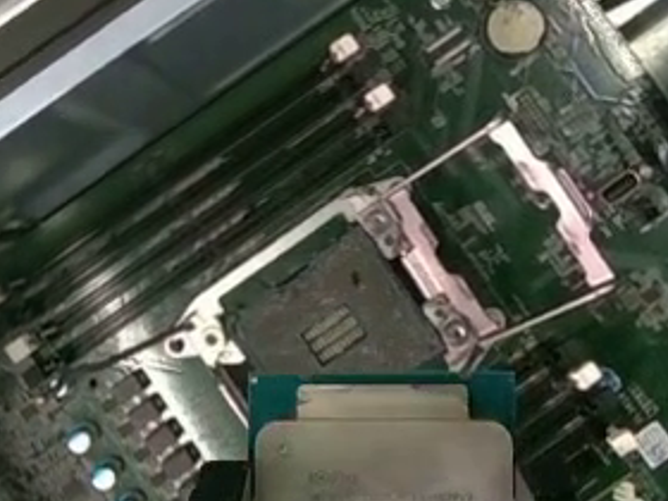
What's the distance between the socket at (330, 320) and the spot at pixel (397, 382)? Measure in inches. 6.5 inches.
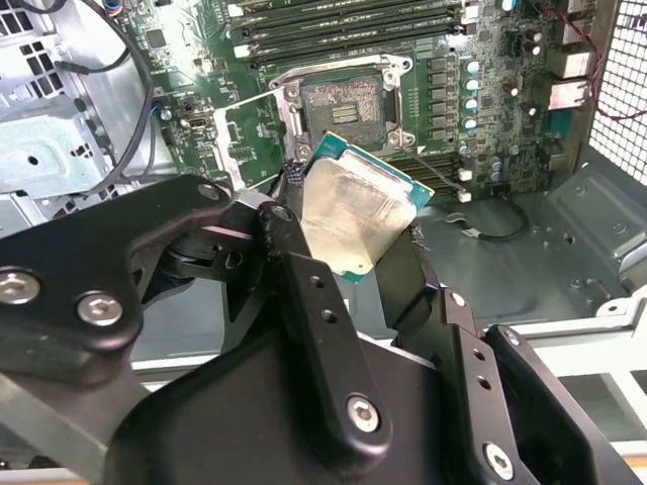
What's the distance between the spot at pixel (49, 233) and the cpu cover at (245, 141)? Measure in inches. 10.2 inches.
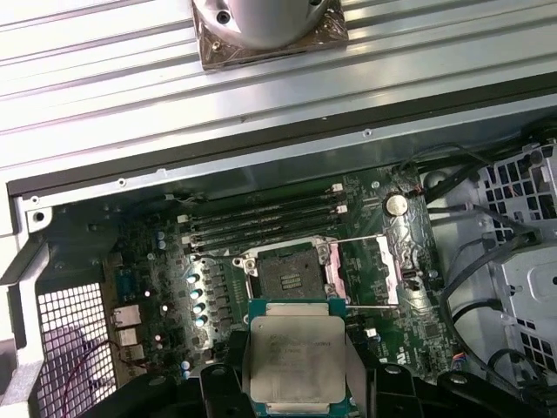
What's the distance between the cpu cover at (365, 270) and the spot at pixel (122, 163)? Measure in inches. 9.3 inches.
